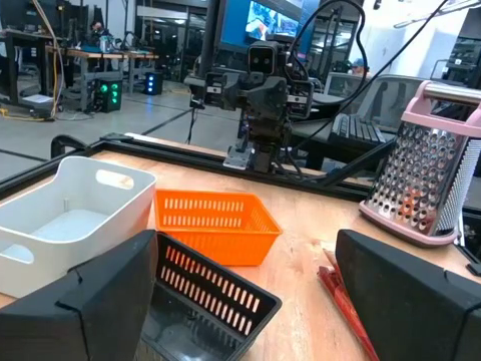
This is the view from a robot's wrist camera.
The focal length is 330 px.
1. For the longest reach from an image edge to the white bin at pixel 27,239, should the arm enter from the right or left edge?
right
2. Splitting the image down the middle, would the right piece hold more or less of the white bin at pixel 27,239 than the left piece?
less
